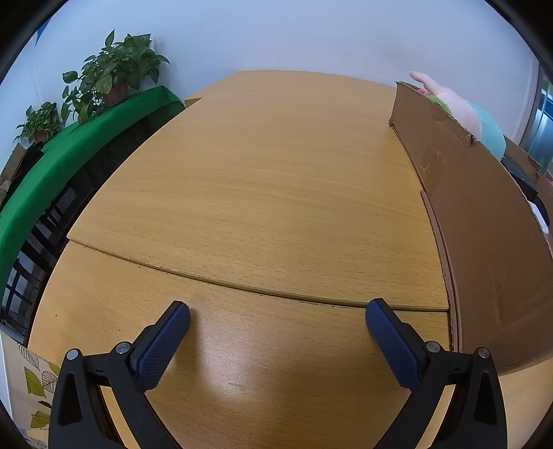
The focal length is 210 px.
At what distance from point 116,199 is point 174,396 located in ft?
0.65

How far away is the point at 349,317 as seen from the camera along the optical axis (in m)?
0.11

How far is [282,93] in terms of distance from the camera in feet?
1.17

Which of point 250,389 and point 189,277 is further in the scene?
point 189,277

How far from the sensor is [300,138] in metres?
0.23

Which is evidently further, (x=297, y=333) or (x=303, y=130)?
(x=303, y=130)

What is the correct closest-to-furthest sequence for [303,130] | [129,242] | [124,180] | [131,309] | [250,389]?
[250,389] → [131,309] → [129,242] → [124,180] → [303,130]

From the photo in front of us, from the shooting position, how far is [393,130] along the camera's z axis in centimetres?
26.0

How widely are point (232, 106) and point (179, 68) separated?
2.055ft

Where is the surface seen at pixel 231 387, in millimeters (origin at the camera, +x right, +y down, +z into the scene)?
(-23, 76, 89)

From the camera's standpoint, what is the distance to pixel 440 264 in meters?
0.13

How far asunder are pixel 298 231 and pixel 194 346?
0.10 meters

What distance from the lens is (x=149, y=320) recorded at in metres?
0.11

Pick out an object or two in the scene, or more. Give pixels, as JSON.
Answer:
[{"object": "green ledge", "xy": [69, 162]}, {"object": "cardboard box", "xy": [484, 221]}]

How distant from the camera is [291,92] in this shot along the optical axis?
0.36 meters

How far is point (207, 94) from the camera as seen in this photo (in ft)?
1.28

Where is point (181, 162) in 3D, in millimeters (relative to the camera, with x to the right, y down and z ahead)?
(-103, -84, 205)

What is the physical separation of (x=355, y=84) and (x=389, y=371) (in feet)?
2.20
